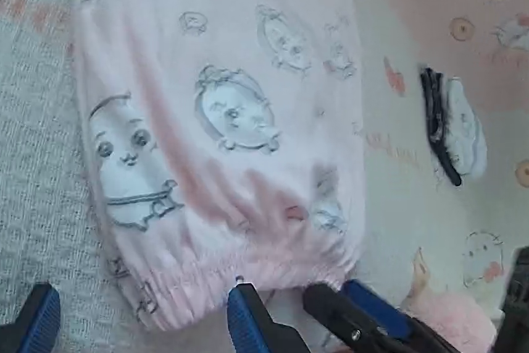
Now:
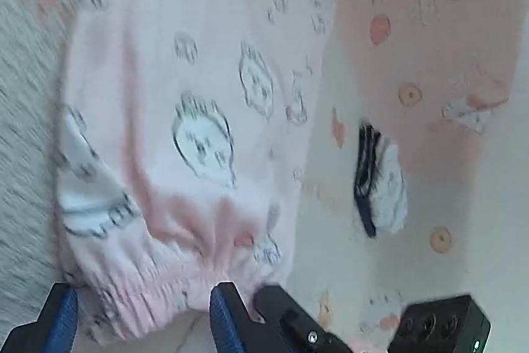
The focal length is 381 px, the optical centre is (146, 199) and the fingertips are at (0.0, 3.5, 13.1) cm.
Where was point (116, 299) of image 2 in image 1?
[156, 291]
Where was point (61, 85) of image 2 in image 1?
[73, 81]
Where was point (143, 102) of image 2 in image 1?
[157, 82]
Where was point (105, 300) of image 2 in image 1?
[145, 293]
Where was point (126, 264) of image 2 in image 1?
[164, 255]
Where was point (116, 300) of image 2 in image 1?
[156, 292]
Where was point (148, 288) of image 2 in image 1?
[187, 279]
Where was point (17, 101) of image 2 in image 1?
[31, 103]
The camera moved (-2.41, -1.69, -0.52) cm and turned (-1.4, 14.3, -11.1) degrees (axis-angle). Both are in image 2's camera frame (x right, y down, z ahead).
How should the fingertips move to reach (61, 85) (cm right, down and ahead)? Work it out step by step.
In image 1: (73, 81)
Lens distortion: small
Without the rotation = (73, 81) rotated by (1.4, -14.3, 11.1) degrees = (-5, 39)
Parallax in x = -5 − 61 = -66 px
Pixels from centre = -5 − 146 = -151 px
Depth = (focal length × move right − pixels from centre × move ahead) / parallax = (381 × (-2.41) − (-151) × (-0.52)) / (-66) = (-918.21 − 78.52) / (-66) = -996.73 / (-66) = 15.1 cm
Right of the camera ≈ -3.6 cm
Down from the camera ≈ -4.7 cm
From the fingertips = (right, down, depth) − fingertips = (-3.6, -4.7, 15.1) − (0.0, 3.5, 13.1) = (-3.6, -8.2, 2.0) cm
If I closed now, would that point be between the fingertips? no
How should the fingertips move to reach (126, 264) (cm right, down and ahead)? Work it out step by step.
In image 1: (164, 255)
Lens distortion: small
Without the rotation = (164, 255) rotated by (1.4, -14.3, 11.1) degrees = (58, 240)
Parallax in x = 58 − 126 = -68 px
Pixels from centre = 58 − 146 = -88 px
Depth = (focal length × move right − pixels from centre × move ahead) / parallax = (381 × (-2.41) − (-88) × (-0.52)) / (-68) = (-918.21 − 45.76) / (-68) = -963.97 / (-68) = 14.2 cm
Right of the camera = (x − centre x) × depth / focal length = (126 − 146) × 14.2 / 381 = -0.7 cm
Down from the camera = (y − centre y) × depth / focal length = (264 − 199) × 14.2 / 381 = 2.4 cm
From the fingertips = (right, down, depth) − fingertips = (-0.7, 2.4, 14.2) − (0.0, 3.5, 13.1) = (-0.7, -1.1, 1.1) cm
If I closed now, would that point be between the fingertips? maybe
